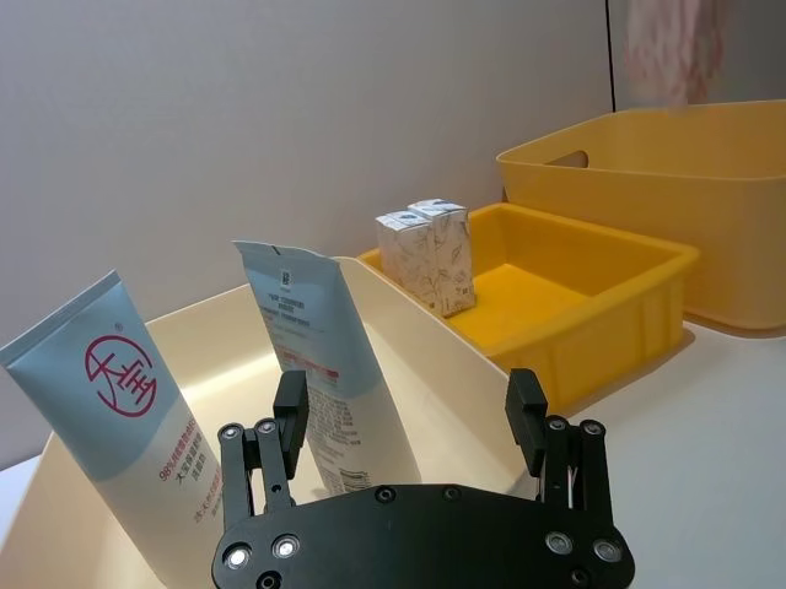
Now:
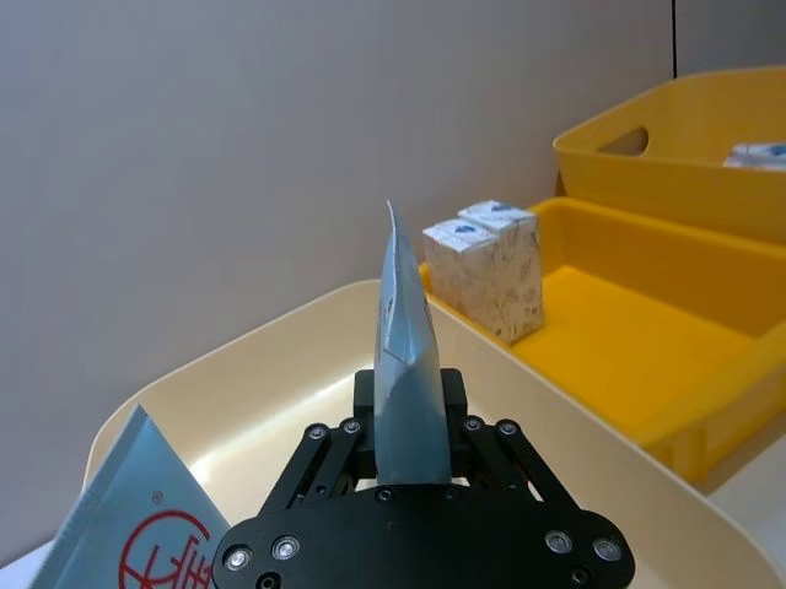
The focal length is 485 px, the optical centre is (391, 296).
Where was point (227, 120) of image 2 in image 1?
[220, 115]
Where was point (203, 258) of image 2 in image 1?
[191, 225]
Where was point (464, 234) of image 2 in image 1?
[405, 220]
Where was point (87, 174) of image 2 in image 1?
[105, 148]
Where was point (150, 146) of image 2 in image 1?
[156, 130]
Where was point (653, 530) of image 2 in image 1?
[494, 422]
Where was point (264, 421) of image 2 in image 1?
[231, 370]
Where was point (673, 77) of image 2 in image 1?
[612, 111]
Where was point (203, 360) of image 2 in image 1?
[184, 311]
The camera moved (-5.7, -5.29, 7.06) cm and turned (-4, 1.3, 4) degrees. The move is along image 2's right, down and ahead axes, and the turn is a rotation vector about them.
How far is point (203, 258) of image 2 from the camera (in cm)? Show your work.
Match in image 1: (191, 225)
Lens distortion: small
With the camera's turn undone = (191, 225) rotated by (4, -1.3, -4) degrees = (170, 204)
Disparity in y = 204 - 258 = -54 px
Pixels from centre = 204 - 296 = -92 px
Depth = (focal length * move down - pixels from centre * move ahead) / disparity = (485 * (-5.29) - (-92) * 7.06) / (-54) = (-2565.65 - (-649.52)) / (-54) = -1916.13 / (-54) = 35.5 cm
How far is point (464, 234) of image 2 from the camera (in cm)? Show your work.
Match in image 1: (405, 220)
Lens distortion: small
With the camera's turn undone = (405, 220) rotated by (4, -1.3, -4) degrees = (388, 184)
Disparity in x = 388 - 464 = -76 px
Pixels from centre = 388 - 391 = -3 px
Depth = (focal length * move right - pixels from centre * move ahead) / disparity = (485 * (-5.7) - (-3) * 7.06) / (-76) = (-2764.5 - (-21.18)) / (-76) = -2743.32 / (-76) = 36.1 cm
